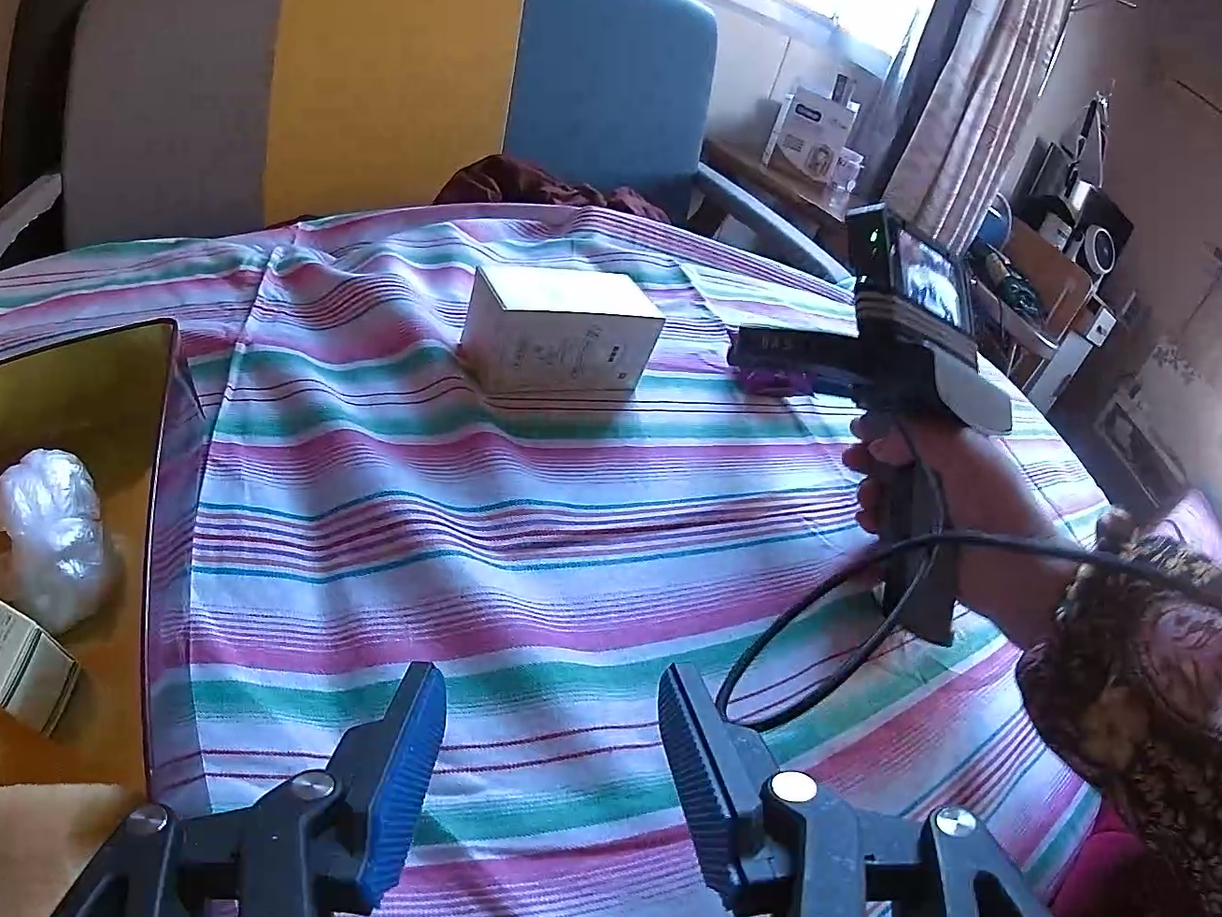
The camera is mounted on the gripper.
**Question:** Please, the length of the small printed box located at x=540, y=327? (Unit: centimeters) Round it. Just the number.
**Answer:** 11

